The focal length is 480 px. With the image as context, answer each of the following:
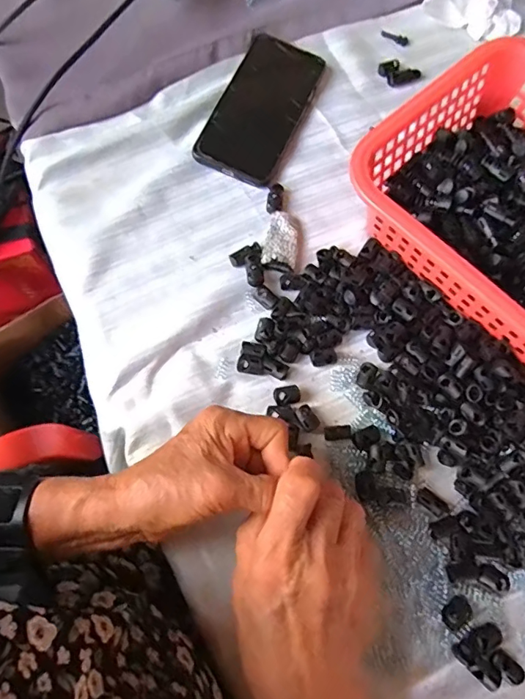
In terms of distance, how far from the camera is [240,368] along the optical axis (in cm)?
37.0

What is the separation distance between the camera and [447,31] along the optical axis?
1.611 feet

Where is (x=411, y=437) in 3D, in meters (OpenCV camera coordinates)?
(0.110, 0.065, 0.353)

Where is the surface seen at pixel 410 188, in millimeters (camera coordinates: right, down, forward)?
(119, -129, 383)

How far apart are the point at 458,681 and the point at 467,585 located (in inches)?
2.28

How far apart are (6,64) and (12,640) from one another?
1.606 ft

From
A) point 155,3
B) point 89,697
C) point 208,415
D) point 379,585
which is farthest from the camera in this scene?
point 155,3

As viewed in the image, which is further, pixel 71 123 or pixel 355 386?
pixel 71 123

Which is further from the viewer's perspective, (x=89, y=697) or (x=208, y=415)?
(x=208, y=415)

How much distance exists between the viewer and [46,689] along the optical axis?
198 mm

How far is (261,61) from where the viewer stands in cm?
45.7

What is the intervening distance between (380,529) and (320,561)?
0.362ft

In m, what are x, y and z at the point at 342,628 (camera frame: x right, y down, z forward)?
(0.040, 0.140, 0.241)

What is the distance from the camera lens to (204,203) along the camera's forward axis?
423 mm

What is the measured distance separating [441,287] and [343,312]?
78mm

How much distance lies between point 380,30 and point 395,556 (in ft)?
1.64

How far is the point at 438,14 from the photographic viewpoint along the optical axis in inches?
19.23

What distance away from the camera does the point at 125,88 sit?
1.435 ft

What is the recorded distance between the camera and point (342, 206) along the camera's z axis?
1.402ft

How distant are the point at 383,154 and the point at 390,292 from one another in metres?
0.11

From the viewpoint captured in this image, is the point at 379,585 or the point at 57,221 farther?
the point at 57,221

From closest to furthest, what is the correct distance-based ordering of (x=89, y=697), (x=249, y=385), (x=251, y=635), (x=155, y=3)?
(x=89, y=697), (x=251, y=635), (x=249, y=385), (x=155, y=3)

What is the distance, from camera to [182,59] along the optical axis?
1.477 ft
